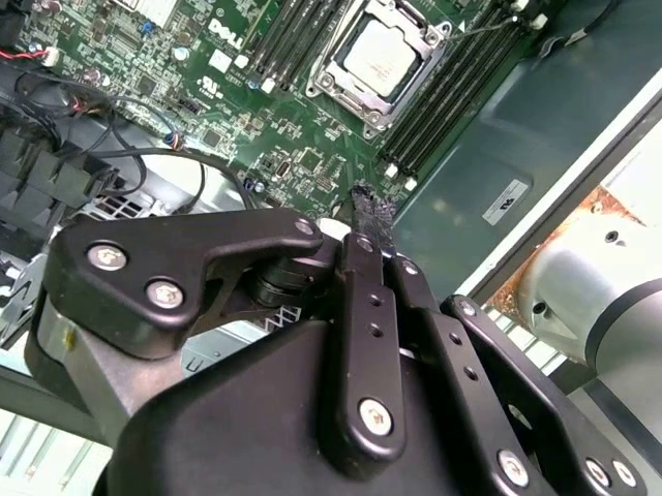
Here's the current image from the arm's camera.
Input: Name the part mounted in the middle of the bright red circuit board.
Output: The circuit board is green, not red; a CPU in its socket is mounted on it.
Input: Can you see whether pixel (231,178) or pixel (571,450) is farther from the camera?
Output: pixel (231,178)
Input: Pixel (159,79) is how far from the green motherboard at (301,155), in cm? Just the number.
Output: 11.9
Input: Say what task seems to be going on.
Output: Working on a computer's insides with a robotic hand
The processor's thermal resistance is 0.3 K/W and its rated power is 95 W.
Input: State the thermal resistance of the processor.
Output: 0.3 K/W
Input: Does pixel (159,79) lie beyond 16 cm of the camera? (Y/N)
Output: Y
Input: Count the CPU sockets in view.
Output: One
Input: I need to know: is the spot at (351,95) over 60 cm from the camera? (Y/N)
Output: N
